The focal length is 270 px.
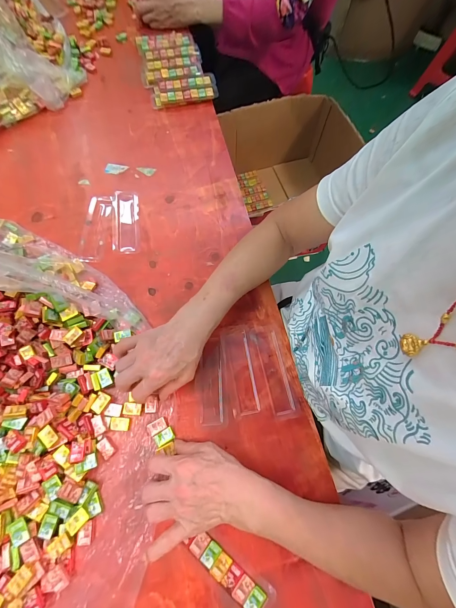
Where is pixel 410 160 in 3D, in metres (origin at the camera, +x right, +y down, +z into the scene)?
(0.154, -0.121, 0.228)

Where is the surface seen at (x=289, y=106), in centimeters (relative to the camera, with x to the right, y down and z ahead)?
(21.4, -68.2, 93.5)

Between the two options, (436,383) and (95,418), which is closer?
(436,383)

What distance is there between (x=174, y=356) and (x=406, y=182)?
11.94 inches

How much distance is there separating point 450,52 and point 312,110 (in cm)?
122.8

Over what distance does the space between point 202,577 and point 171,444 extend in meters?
0.154

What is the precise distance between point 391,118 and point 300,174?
1.111 metres

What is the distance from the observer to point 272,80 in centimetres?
88.9

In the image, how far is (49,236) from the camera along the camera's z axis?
481mm

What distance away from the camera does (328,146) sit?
3.526 feet

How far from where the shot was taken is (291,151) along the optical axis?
108.5 cm

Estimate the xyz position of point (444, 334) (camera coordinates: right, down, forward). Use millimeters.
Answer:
(162, 23, 203)

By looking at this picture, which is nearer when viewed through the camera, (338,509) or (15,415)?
(338,509)

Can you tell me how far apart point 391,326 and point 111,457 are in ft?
1.260

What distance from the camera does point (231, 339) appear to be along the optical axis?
17.10 inches

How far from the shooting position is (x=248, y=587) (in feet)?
1.057

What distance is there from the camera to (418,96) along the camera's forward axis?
1.629 meters

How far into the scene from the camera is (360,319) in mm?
277

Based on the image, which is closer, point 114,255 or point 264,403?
point 264,403

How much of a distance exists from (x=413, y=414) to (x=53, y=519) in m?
0.422

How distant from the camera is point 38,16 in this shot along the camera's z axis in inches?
26.27

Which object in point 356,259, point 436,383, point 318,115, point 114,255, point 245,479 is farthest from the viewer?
point 318,115

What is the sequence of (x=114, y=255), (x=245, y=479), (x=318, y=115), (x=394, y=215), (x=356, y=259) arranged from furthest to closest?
(x=318, y=115), (x=114, y=255), (x=245, y=479), (x=356, y=259), (x=394, y=215)
